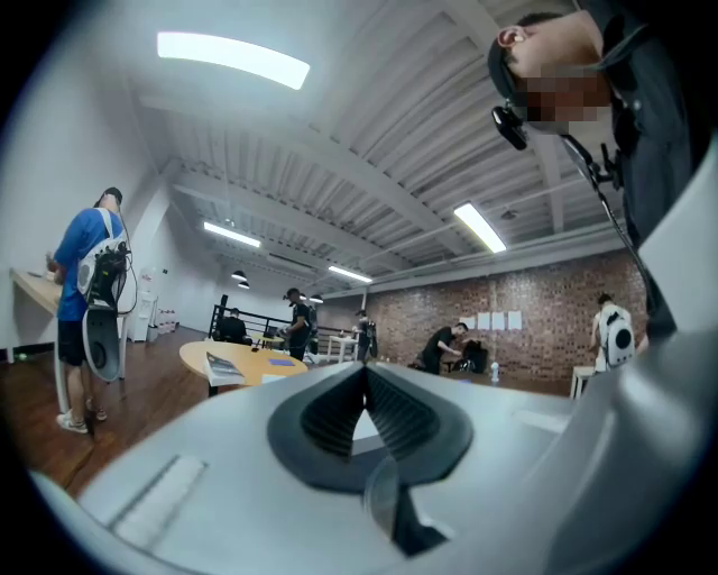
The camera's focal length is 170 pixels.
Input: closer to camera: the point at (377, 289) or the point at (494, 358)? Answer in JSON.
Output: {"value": "point at (494, 358)"}
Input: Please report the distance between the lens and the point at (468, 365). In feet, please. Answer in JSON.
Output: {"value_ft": 6.8}
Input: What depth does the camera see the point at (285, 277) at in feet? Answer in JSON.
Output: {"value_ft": 15.2}
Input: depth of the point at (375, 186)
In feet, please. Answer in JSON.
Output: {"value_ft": 5.4}
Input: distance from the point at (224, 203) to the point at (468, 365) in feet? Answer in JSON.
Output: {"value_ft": 14.5}
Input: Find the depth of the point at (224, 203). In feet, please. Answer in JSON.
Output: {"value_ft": 6.9}
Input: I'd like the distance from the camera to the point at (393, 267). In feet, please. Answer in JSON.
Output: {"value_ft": 12.1}
